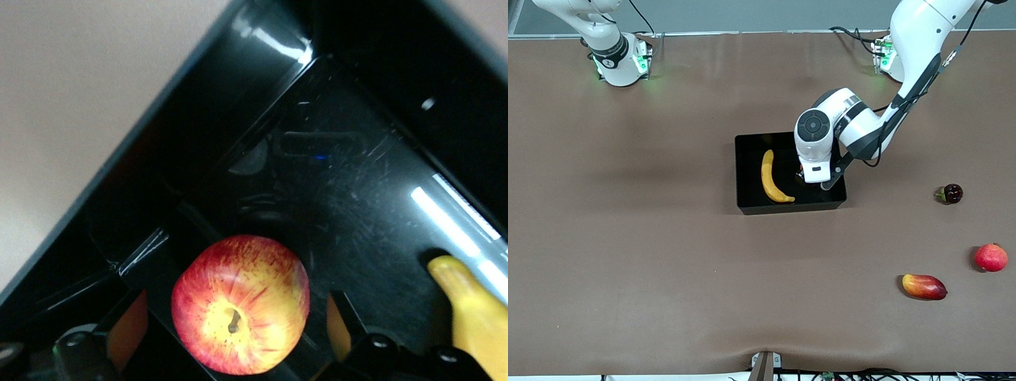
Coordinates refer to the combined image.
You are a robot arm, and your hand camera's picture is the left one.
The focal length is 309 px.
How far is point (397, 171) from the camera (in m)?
0.183
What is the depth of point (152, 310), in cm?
23.6
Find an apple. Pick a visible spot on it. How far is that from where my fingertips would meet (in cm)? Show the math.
Where the fingertips would meet: at (237, 310), depth: about 16.4 cm
Apple: at (240, 304), depth: about 14.3 cm
Forward = object depth - fingertip depth = 14.3 - 16.4 = -2.1 cm
Right of the fingertips: about 0.3 cm
Down from the fingertips: about -1.1 cm
Straight-line distance = sqrt(forward^2 + right^2 + down^2) = sqrt((-2.1)^2 + 0.3^2 + (-1.1)^2) = 2.4 cm
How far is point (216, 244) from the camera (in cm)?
16.7
